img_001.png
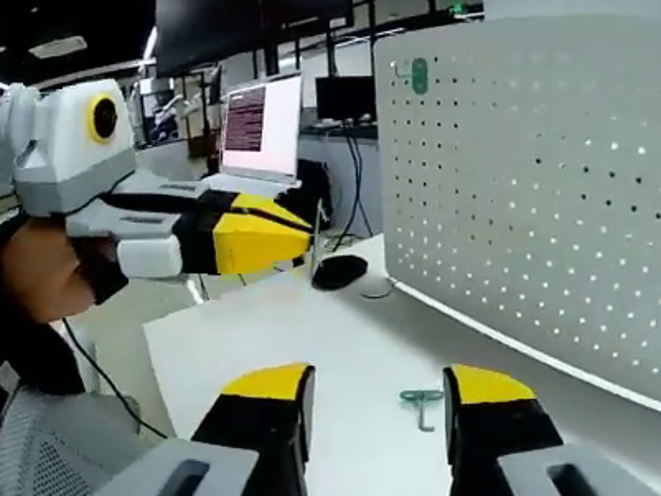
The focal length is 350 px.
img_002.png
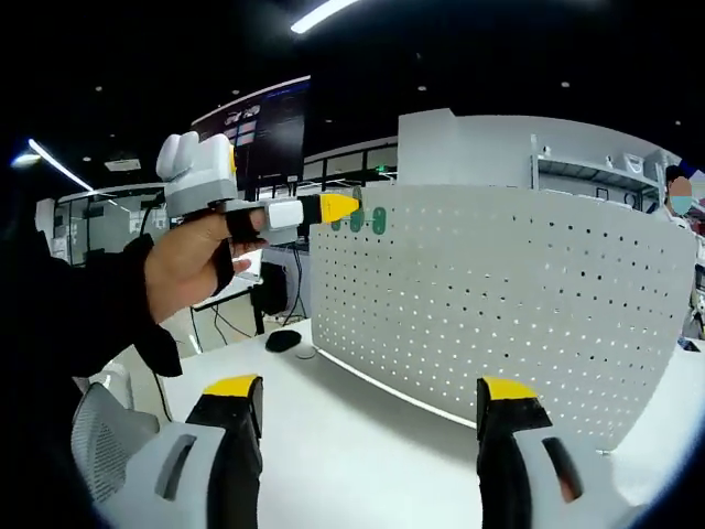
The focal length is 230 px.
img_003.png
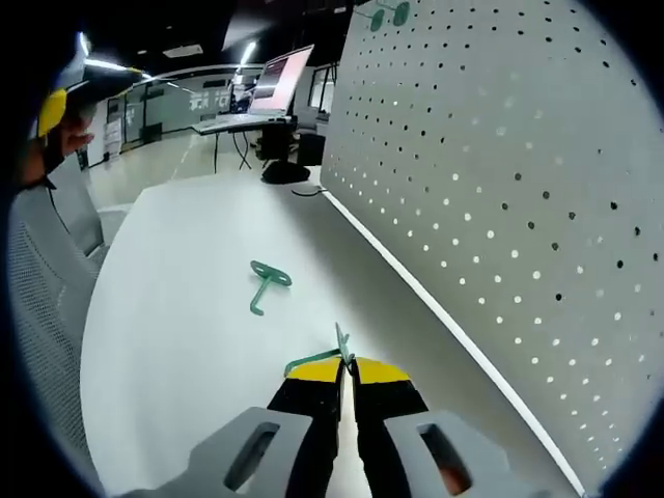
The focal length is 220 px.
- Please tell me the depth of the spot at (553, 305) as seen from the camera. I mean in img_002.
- ~8.5 inches
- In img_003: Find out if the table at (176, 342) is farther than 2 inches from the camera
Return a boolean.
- True
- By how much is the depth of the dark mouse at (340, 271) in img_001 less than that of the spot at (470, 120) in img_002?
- 66.6 inches
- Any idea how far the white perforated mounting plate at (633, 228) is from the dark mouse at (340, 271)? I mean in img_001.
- ~17.8 inches
